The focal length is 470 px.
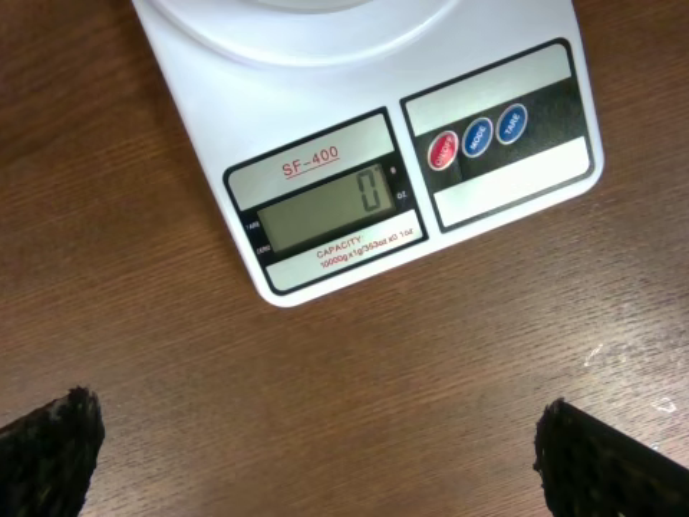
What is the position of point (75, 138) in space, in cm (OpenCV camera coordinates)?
(-11.5, -5.1, 19.3)

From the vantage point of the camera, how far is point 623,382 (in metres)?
0.225

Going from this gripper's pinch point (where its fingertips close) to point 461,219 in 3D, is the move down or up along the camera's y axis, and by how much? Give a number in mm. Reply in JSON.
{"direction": "up", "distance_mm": 50}

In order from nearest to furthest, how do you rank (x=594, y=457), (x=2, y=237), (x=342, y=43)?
(x=594, y=457), (x=342, y=43), (x=2, y=237)

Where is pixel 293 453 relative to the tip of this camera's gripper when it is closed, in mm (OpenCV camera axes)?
(-20, 59, 125)

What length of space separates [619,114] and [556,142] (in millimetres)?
43

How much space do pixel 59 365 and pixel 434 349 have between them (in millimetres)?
172

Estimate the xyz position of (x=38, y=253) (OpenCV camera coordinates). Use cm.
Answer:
(-13.5, -0.2, 19.9)

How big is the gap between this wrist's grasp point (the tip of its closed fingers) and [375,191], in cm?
11.1

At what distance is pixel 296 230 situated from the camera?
0.187 m

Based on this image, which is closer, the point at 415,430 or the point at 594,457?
the point at 594,457

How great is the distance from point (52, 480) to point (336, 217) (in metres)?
0.130

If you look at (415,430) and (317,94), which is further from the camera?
(415,430)

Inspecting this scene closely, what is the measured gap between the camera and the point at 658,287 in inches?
8.65

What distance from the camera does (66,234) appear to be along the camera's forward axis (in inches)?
7.82

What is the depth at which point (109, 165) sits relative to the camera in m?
0.196

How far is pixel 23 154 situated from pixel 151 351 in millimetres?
101

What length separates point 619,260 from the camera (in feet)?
0.710

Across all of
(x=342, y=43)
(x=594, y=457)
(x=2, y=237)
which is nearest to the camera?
(x=594, y=457)

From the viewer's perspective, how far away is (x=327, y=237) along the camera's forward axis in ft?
0.619

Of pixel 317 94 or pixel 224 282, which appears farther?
pixel 224 282

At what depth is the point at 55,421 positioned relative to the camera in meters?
0.082

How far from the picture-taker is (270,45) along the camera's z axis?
0.161 meters

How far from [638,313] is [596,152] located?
8.2 centimetres

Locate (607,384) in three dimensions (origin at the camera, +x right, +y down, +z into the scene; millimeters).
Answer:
(125, 60, 225)

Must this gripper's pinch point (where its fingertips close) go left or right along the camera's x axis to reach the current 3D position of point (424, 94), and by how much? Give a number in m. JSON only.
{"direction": "right", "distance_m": 0.035}

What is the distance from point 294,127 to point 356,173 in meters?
0.030
